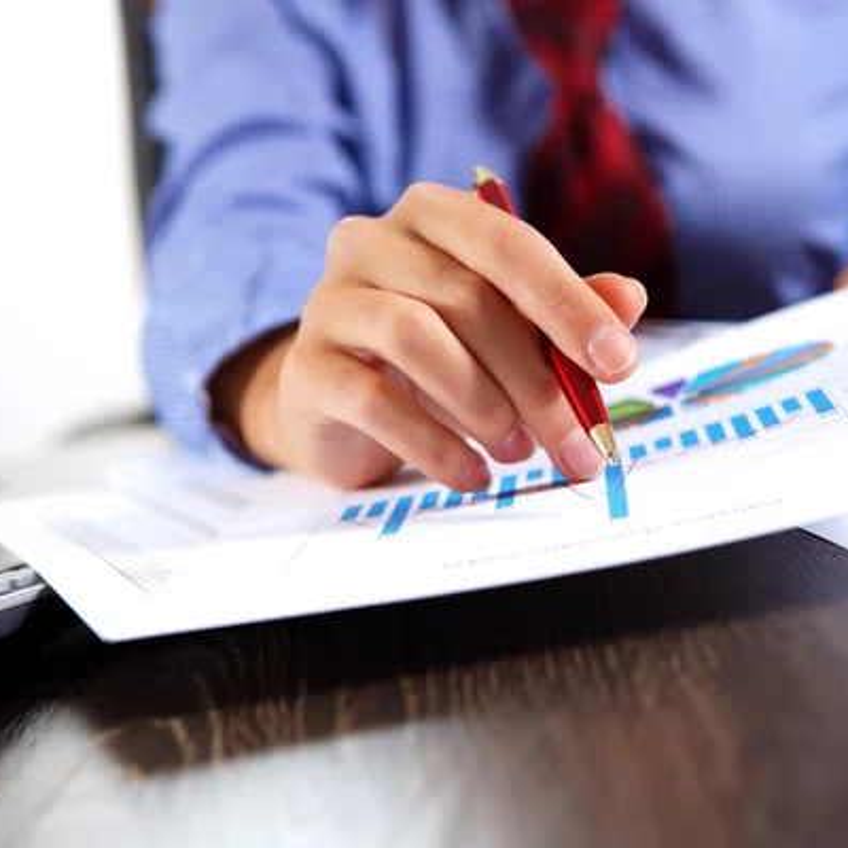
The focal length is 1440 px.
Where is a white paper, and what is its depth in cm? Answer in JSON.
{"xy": [537, 524], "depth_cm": 41.0}
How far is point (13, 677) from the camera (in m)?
0.397
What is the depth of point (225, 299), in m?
0.636
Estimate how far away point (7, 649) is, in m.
0.402
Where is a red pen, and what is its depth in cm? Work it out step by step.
Pixel: (556, 359)
Edges: (478, 166), (611, 463)
Apparent span = sqrt((611 - 478)**2 + (463 - 166)**2) = 325 px
Real span ~ 10.0 cm
Depth = focal length * real span / apparent span = 1440 * 10.0 / 325 = 44.3 cm
